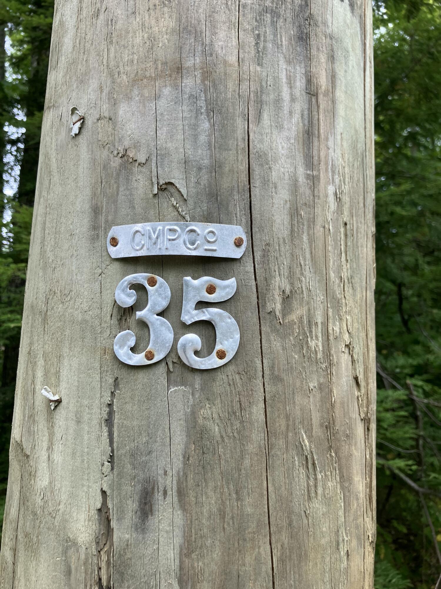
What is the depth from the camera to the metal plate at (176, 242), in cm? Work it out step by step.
Edge pixels: (106, 240), (246, 240)
Physical size across the line of sight: about 7.8 cm
Size in pixels = 246 - 106 = 140 px
Focal length: about 480 px
Depth = focal length * physical size / size in pixels = 480 * 7.8 / 140 = 26.7 cm
